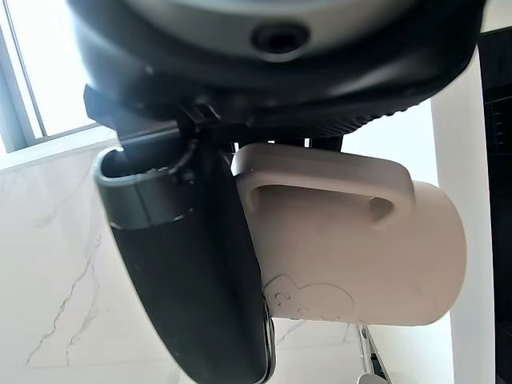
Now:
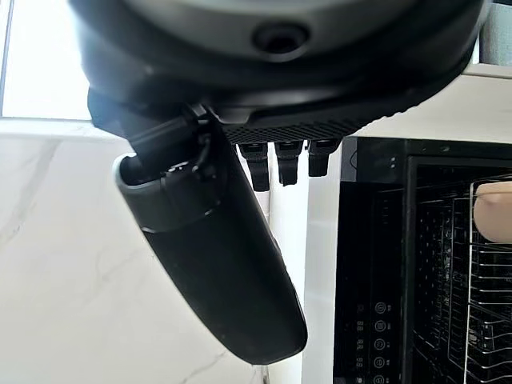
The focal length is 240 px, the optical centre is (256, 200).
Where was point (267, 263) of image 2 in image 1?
on the gripper
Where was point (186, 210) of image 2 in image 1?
on the gripper
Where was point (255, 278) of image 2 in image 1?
on the gripper
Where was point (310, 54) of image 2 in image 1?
on the gripper
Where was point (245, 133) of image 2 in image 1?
on the gripper
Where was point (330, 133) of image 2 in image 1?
on the gripper
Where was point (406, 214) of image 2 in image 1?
out of view
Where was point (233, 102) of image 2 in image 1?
on the gripper
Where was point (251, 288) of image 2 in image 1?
on the gripper
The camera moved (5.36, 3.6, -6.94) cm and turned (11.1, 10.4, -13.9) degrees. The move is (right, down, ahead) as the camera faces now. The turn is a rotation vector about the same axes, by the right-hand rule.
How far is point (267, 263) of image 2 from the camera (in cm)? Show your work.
In image 1: it moves with the camera, so can't triangulate
Estimated depth ≈ 7.7 cm
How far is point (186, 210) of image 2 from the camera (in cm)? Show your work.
In image 1: it moves with the camera, so can't triangulate
Estimated depth ≈ 6.1 cm
